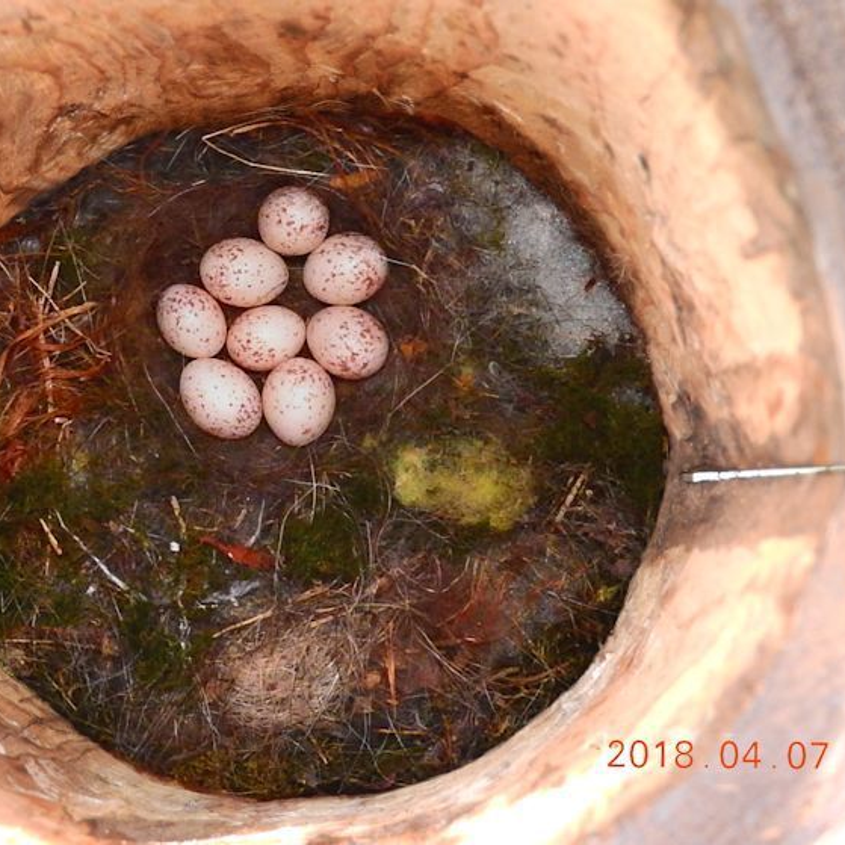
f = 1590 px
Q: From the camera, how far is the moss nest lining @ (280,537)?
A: Around 30.4 cm.
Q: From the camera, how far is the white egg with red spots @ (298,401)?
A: Around 29.5 cm.
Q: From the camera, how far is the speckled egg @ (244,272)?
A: Around 29.7 cm.
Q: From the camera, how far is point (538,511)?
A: Around 29.6 cm.
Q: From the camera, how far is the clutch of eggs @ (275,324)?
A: Around 29.9 cm.
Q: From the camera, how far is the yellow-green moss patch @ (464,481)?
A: Around 29.9 cm.
